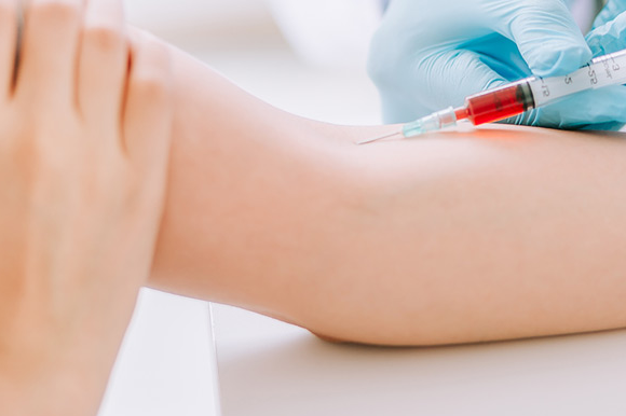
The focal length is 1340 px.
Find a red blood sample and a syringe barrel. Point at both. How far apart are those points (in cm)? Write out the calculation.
Red blood sample: at (498, 104), depth ~ 44.6 cm
Syringe barrel: at (597, 74), depth ~ 44.7 cm
Offset in the image plane ~ 3.5 cm
Depth offset = 44.7 - 44.6 = 0.1 cm
Distance = sqrt(offset in the image plane**2 + depth offset**2) = sqrt(3.5**2 + 0.1**2) = 3.5 cm
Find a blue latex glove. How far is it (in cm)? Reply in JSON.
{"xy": [487, 10], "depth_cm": 48.0}
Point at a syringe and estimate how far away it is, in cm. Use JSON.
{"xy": [568, 83], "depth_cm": 44.8}
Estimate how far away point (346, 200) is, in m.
0.405
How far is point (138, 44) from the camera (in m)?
0.375
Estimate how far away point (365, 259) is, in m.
0.404
